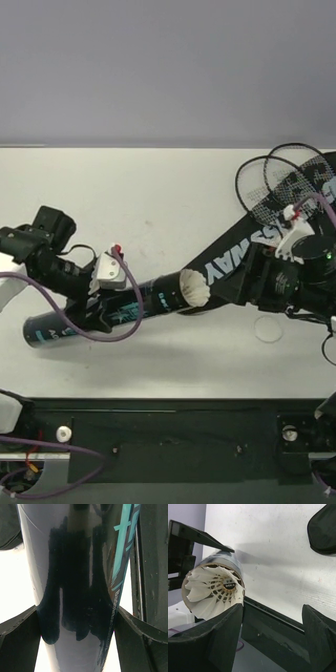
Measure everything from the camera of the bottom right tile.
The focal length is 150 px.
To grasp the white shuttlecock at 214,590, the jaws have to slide left.
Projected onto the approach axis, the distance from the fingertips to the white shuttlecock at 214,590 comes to 3.3 centimeters.
